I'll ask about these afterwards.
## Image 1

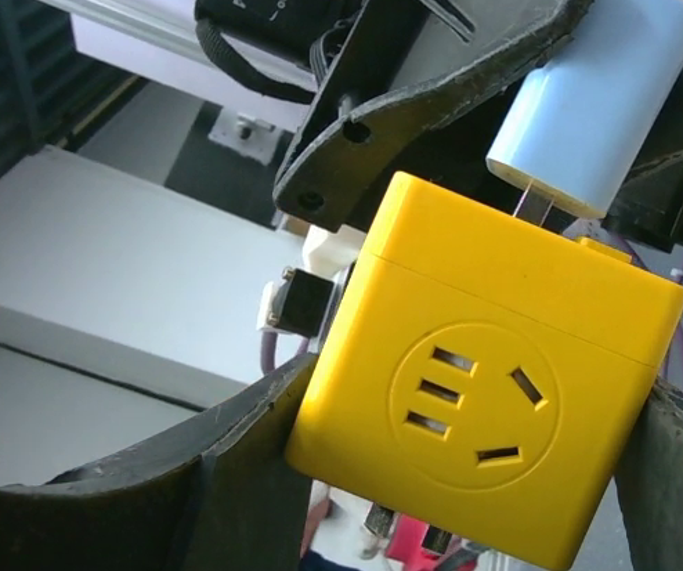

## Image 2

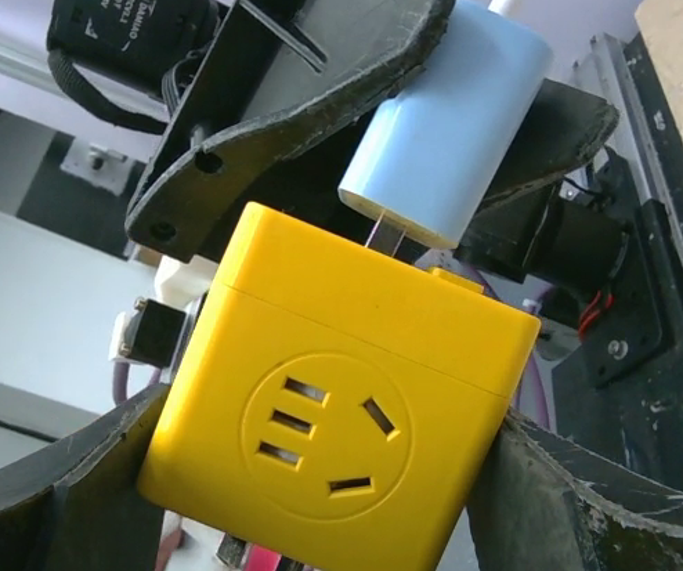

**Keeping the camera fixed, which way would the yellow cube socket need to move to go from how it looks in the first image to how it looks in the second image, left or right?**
left

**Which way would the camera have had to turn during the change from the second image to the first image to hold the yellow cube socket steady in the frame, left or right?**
right

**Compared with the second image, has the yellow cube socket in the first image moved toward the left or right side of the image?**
right

